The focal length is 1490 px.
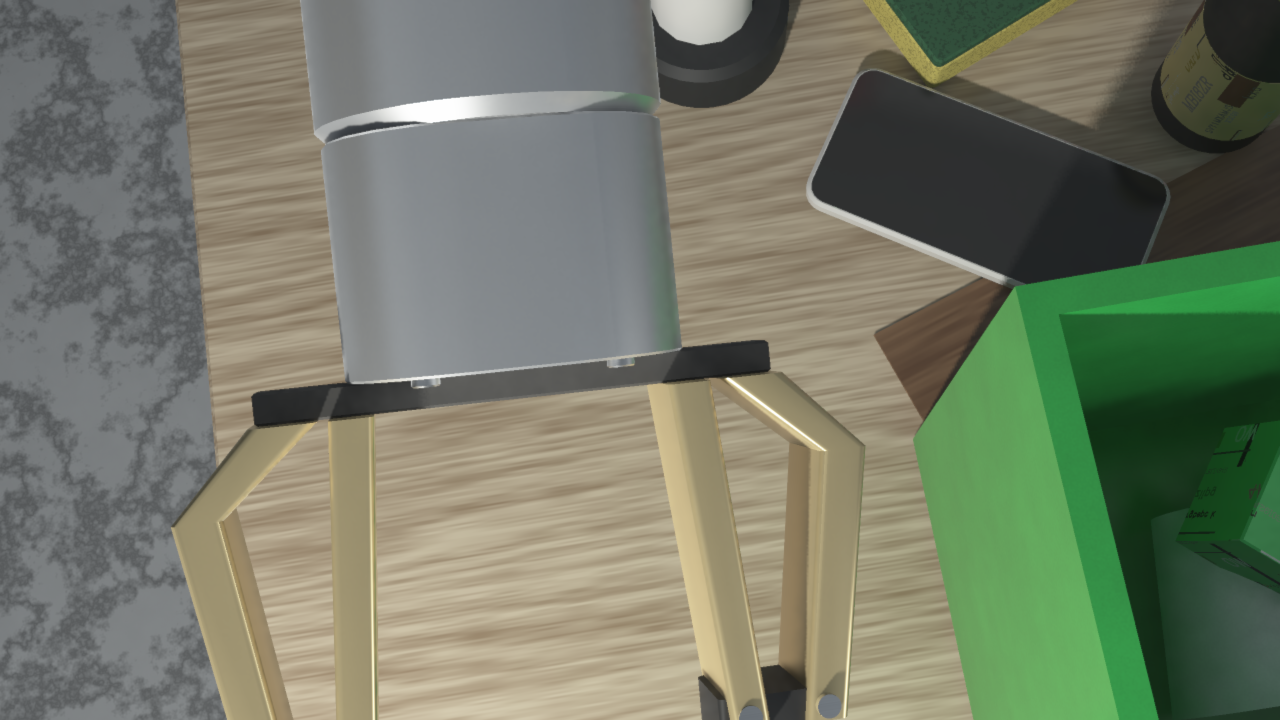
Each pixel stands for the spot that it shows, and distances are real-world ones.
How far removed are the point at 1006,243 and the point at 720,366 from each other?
0.40m

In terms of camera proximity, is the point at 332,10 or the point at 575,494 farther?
the point at 575,494

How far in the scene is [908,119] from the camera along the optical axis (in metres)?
0.66

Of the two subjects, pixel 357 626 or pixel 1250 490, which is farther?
pixel 1250 490

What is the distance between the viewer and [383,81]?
0.25 meters

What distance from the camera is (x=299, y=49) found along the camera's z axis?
27.35 inches

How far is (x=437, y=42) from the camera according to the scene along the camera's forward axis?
24.5 centimetres

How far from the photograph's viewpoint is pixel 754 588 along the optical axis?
623mm

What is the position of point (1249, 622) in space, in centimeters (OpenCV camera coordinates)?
(22.3, 9.6, 54.5)

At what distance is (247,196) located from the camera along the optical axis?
2.223 ft

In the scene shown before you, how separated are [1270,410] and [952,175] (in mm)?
166

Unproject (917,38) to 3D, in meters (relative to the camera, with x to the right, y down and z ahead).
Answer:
(0.122, -0.141, 0.652)

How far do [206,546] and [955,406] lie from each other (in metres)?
0.33

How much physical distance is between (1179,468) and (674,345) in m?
0.42

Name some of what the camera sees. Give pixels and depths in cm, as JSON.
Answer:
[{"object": "phone", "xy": [980, 186], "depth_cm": 65.2}]

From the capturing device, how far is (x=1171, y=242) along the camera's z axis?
650 mm

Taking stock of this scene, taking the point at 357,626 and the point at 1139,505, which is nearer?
the point at 357,626

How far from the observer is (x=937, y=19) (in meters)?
0.65
